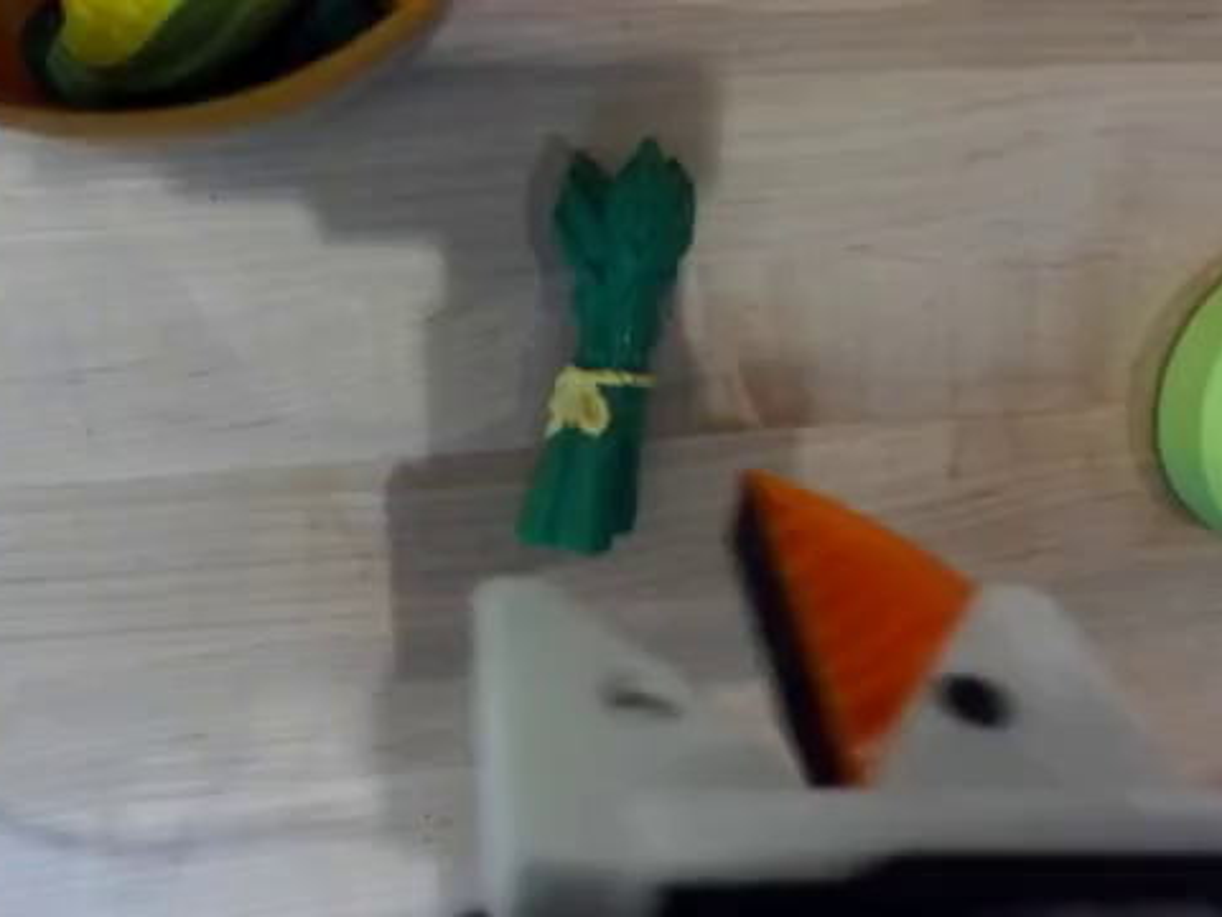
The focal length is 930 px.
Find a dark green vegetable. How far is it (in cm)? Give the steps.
Position in the image: (602, 357)
Edge pixels: (585, 554), (631, 152)
Span in pixels = sqrt((631 - 585)^2 + (554 - 152)^2) = 405 px
Actual span ≈ 9.6 cm
Depth = focal length * actual span / span in pixels = 930 * 9.6 / 405 = 22.0 cm
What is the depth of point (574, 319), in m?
0.240
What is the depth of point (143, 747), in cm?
25.2
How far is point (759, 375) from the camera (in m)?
0.251
